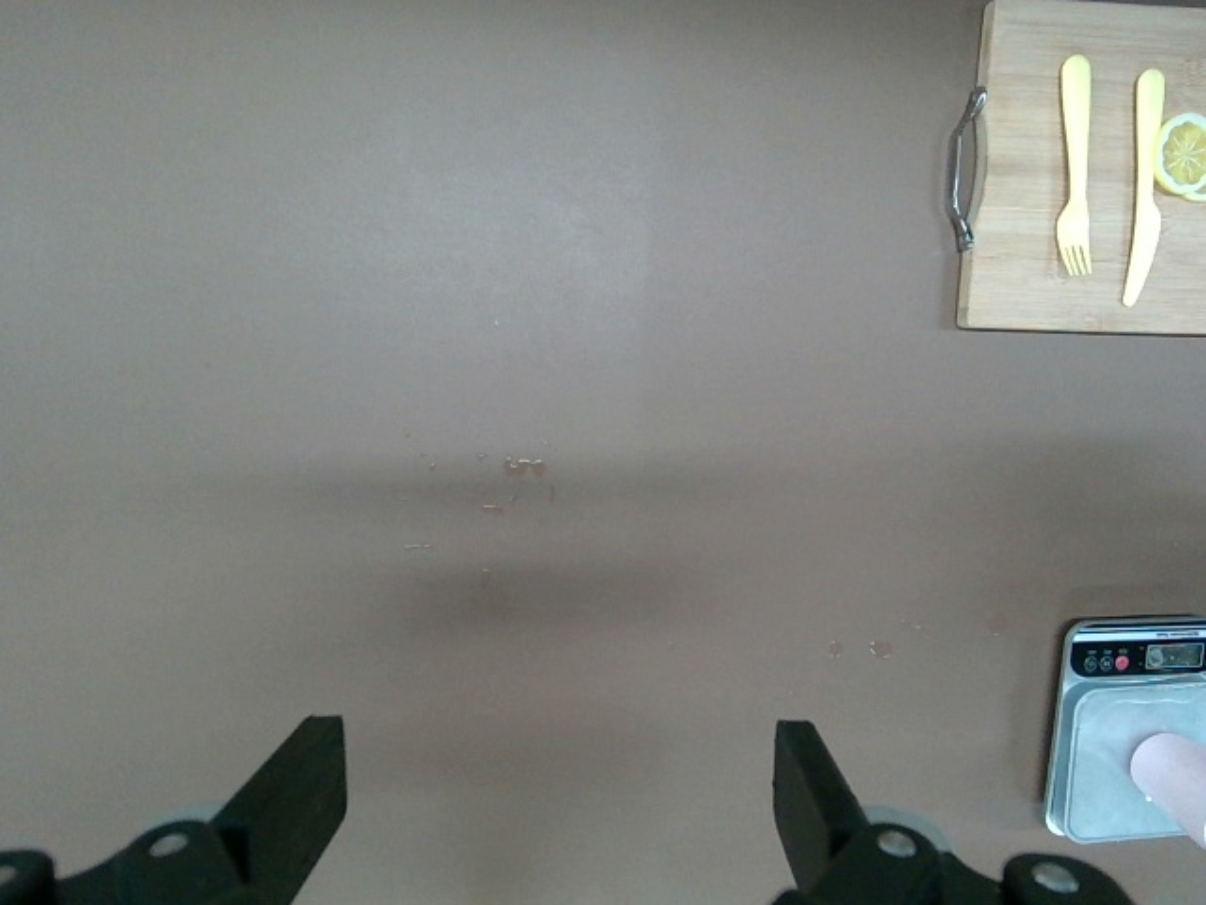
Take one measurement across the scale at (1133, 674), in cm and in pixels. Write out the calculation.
Real size: about 19.8 cm
Edges: (1125, 619), (1125, 839)
Size in pixels = 839 - 619 = 220 px
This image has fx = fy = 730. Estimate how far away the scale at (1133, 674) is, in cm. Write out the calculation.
Depth = focal length * real size / size in pixels = 730 * 19.8 / 220 = 65.7 cm
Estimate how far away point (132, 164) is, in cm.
49.7
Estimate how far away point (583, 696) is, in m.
0.598
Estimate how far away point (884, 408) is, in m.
0.587
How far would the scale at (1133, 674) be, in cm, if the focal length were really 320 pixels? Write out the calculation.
Depth = focal length * real size / size in pixels = 320 * 19.8 / 220 = 28.8 cm
